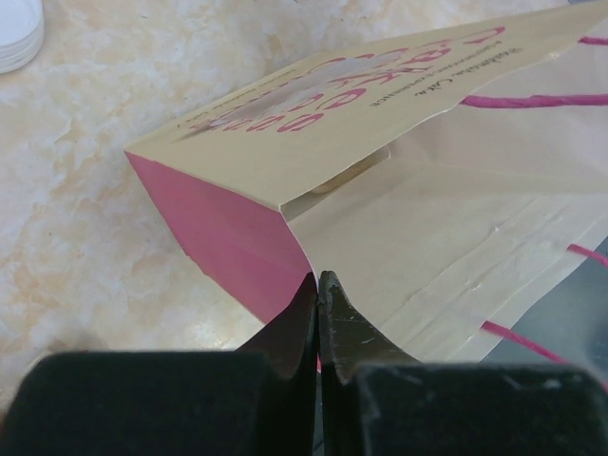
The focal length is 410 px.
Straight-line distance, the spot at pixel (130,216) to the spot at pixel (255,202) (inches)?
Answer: 11.0 inches.
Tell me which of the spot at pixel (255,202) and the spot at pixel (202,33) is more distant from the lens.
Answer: The spot at pixel (202,33).
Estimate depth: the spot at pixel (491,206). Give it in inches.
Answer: 11.0 inches.
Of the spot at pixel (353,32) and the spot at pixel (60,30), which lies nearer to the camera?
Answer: The spot at pixel (60,30).
